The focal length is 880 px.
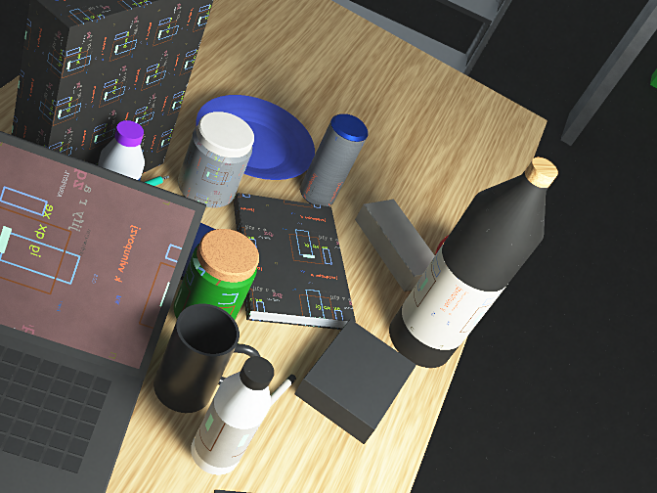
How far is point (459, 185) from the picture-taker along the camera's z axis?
1.393 metres

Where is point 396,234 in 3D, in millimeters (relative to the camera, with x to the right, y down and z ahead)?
(93, -17, 1204)

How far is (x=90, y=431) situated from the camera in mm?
869

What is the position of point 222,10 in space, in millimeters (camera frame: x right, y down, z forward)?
(-180, -401, 1487)

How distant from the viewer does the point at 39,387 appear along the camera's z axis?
88.1cm

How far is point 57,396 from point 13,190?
213mm

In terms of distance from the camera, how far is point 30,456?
2.722ft

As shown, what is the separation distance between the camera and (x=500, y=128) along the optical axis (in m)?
1.549

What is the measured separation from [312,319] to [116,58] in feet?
1.257

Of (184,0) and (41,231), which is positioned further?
(184,0)

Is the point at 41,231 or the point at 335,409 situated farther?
the point at 335,409

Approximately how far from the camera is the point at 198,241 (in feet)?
3.615

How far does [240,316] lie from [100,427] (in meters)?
0.237

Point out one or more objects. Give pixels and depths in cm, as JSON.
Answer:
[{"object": "book", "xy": [294, 263], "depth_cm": 111.8}, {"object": "can", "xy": [333, 159], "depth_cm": 117.2}, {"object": "block", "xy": [395, 241], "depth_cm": 119.4}, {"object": "bottle", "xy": [234, 417], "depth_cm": 82.8}]

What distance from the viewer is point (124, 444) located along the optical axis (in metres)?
0.887

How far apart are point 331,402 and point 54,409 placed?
29.9 centimetres

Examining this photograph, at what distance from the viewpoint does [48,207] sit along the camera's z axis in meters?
0.886
